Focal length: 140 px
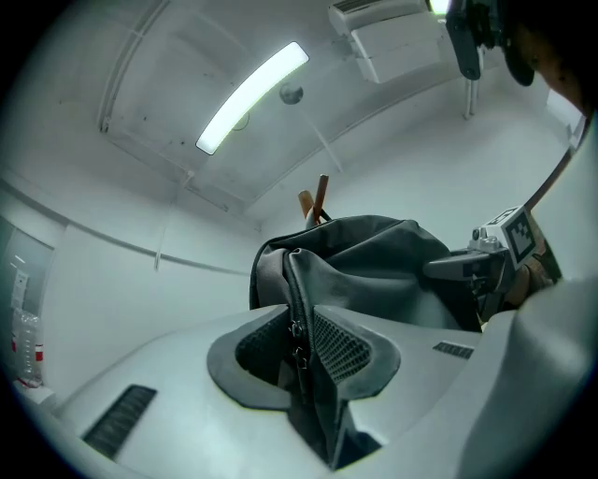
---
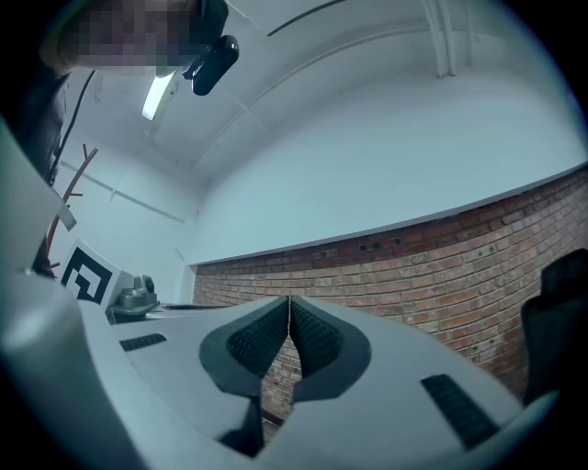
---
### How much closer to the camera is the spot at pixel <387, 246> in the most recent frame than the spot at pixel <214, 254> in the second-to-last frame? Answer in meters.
1.00

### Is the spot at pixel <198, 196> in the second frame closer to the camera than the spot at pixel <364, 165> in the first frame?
no

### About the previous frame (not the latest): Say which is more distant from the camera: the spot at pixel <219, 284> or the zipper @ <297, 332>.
spot at pixel <219, 284>

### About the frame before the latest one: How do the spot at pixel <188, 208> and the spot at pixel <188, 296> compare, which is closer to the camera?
spot at pixel <188, 296>

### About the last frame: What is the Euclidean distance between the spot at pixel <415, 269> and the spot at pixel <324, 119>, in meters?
1.39

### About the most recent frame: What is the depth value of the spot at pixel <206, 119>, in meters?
1.38

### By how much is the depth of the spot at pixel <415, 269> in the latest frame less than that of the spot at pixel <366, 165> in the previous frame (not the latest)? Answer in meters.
1.12

